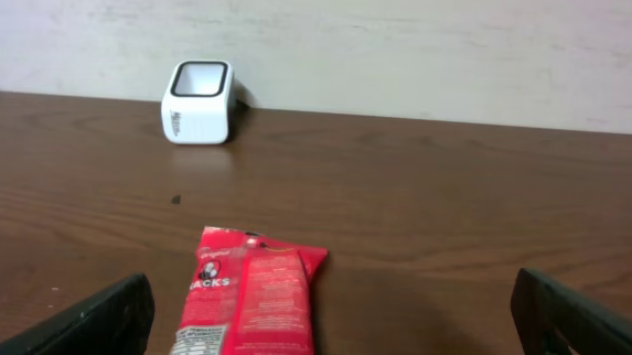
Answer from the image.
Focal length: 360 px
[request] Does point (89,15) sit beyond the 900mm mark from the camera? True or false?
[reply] false
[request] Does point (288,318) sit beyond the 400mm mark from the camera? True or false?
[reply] false
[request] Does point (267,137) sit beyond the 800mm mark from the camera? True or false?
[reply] false
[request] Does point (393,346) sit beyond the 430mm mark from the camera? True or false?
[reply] false
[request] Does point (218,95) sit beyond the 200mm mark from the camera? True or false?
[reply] true
